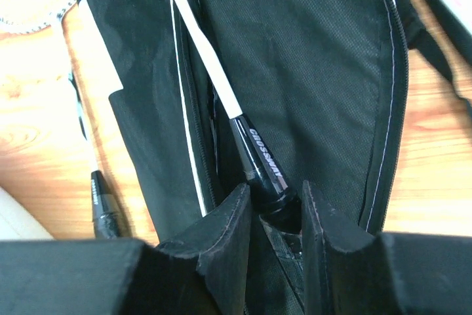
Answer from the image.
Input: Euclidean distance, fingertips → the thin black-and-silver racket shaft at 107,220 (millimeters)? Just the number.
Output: 184
